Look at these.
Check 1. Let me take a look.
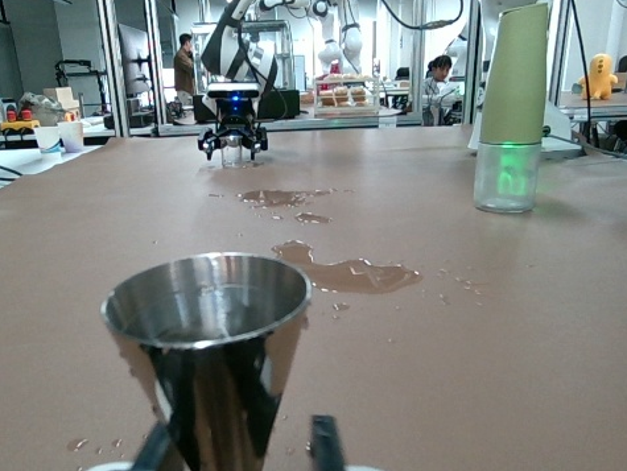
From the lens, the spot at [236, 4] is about 111.4 centimeters away.
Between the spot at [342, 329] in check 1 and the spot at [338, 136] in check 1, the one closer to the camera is the spot at [342, 329] in check 1.
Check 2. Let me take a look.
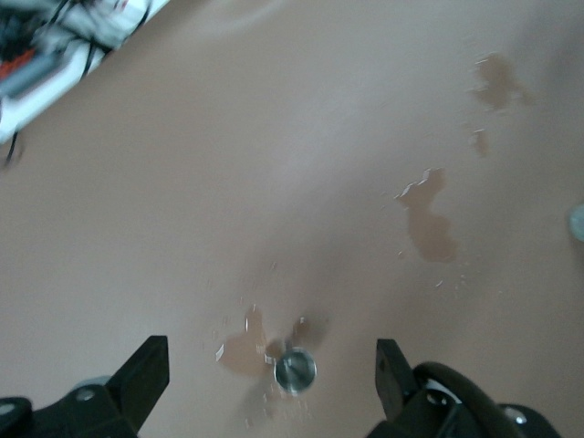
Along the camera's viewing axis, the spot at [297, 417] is 49.7 centimeters out.
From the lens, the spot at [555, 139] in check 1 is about 108.6 centimeters away.
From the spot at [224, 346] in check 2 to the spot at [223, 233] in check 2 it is 16.1 centimeters.
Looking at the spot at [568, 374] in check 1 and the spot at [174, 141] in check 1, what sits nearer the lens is the spot at [568, 374] in check 1.
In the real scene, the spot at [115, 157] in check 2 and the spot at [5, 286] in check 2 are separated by 22.0 centimeters, point to point.
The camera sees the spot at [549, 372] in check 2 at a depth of 58.5 centimeters.
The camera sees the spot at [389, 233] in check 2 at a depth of 57.7 centimeters.
